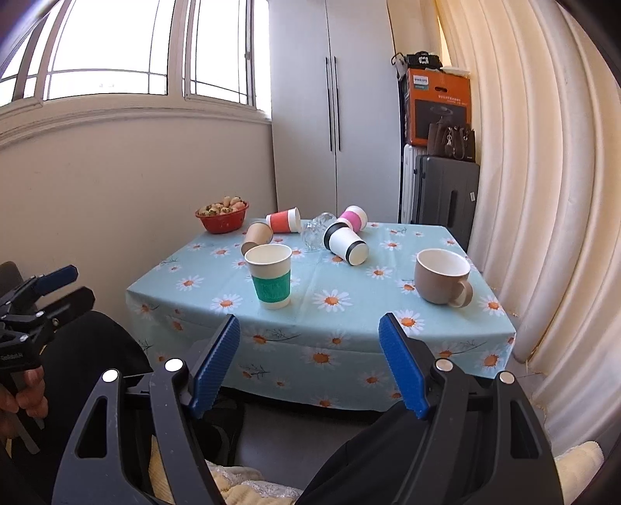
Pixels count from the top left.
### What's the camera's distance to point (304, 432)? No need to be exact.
Roughly 52 cm.

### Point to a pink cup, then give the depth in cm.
(354, 218), 64 cm

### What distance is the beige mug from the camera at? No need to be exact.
Roughly 32 cm.

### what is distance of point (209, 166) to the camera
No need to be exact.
Roughly 112 cm.

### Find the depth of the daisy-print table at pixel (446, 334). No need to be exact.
Roughly 30 cm.

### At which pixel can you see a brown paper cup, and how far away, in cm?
(256, 236), 55 cm

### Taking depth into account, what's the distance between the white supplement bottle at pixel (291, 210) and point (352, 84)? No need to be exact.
Not visible.

